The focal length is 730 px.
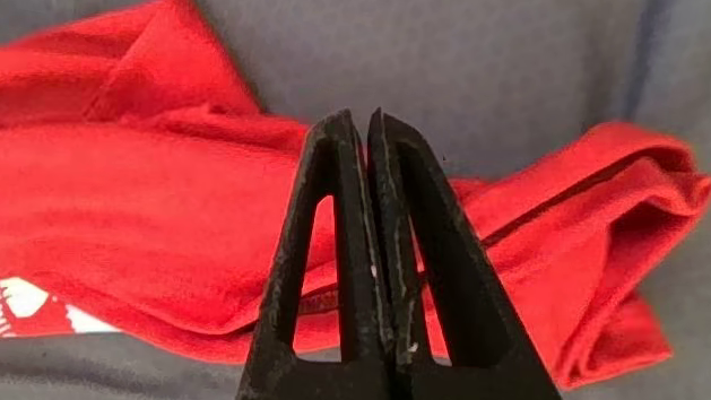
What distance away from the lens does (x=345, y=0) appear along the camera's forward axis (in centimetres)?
26.9

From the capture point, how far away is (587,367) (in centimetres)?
25.8

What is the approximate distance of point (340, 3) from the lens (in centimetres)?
26.9

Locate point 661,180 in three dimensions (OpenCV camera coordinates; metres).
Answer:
(0.090, -0.006, 0.222)

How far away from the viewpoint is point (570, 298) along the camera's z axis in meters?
0.229

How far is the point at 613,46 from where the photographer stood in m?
0.261

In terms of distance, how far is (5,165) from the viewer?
25.1 cm

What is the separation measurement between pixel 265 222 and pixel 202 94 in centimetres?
6.8

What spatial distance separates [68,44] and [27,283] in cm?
9.8

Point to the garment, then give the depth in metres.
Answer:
[85, 225], 0.260 metres

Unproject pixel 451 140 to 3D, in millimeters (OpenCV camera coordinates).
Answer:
(35, -22, 273)

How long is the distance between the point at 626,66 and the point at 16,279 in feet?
0.815

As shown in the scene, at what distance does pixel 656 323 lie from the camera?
0.266 meters

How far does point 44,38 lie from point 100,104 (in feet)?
0.131

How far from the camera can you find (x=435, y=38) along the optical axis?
267mm
